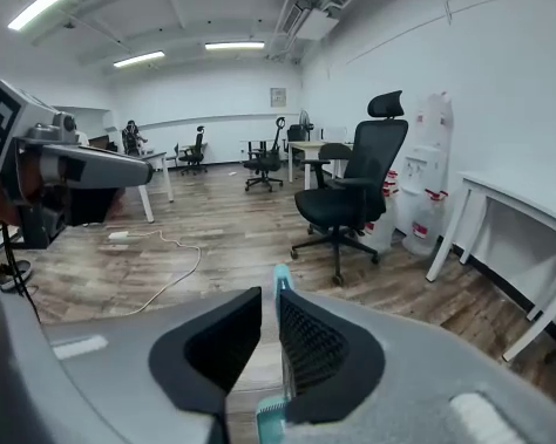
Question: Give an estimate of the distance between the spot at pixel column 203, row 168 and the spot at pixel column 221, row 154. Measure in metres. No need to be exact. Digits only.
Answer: 0.7

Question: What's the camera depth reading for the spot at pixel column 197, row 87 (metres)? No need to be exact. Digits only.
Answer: 3.7

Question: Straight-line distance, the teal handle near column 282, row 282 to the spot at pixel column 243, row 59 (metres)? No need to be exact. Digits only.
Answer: 5.5

